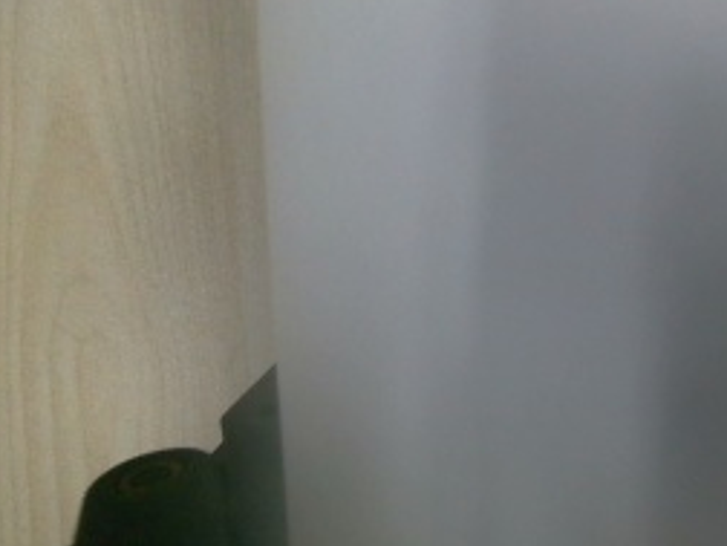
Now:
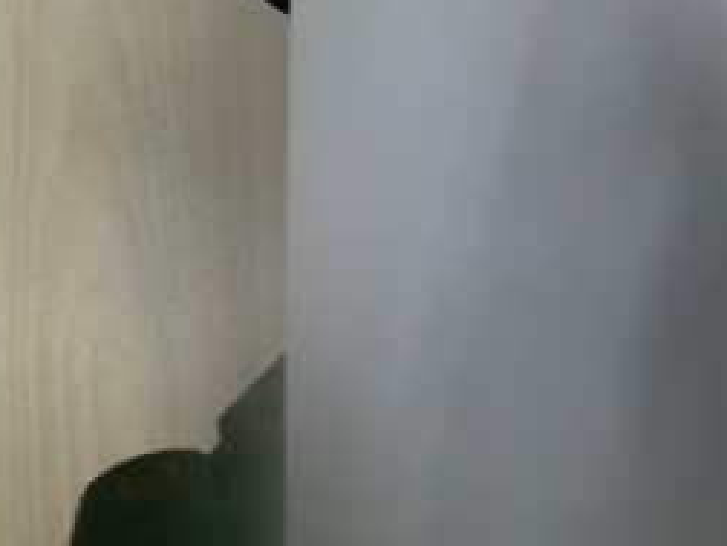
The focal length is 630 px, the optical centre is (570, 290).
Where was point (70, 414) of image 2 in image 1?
[56, 414]
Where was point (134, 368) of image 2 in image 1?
[119, 361]
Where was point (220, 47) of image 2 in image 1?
[194, 31]
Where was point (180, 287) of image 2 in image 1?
[163, 273]
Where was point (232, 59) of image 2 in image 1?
[206, 41]
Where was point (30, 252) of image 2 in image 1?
[13, 248]
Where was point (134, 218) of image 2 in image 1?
[115, 206]
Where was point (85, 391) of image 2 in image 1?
[70, 389]
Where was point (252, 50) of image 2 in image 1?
[225, 32]
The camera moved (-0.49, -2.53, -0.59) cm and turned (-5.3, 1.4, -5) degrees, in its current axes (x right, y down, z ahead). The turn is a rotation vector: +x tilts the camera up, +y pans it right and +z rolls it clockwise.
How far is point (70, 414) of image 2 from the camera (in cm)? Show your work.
In image 1: (56, 414)
Lens distortion: small
With the camera's turn undone = (56, 414) rotated by (5.3, -1.4, 5) degrees = (29, 310)
Disparity in y = 310 - 414 = -104 px
Pixels from centre = 310 - 290 = 20 px
Depth = (focal length * move down - pixels from centre * move ahead) / disparity = (630 * (-2.53) - 20 * (-0.59)) / (-104) = (-1593.9 - (-11.8)) / (-104) = -1582.1 / (-104) = 15.2 cm
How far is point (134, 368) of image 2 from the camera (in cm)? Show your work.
In image 1: (119, 361)
Lens distortion: small
With the camera's turn undone = (119, 361) rotated by (5.3, -1.4, 5) degrees = (95, 263)
Disparity in y = 263 - 368 = -105 px
Pixels from centre = 263 - 290 = -27 px
Depth = (focal length * move down - pixels from centre * move ahead) / disparity = (630 * (-2.53) - (-27) * (-0.59)) / (-105) = (-1593.9 - 15.93) / (-105) = -1609.83 / (-105) = 15.3 cm
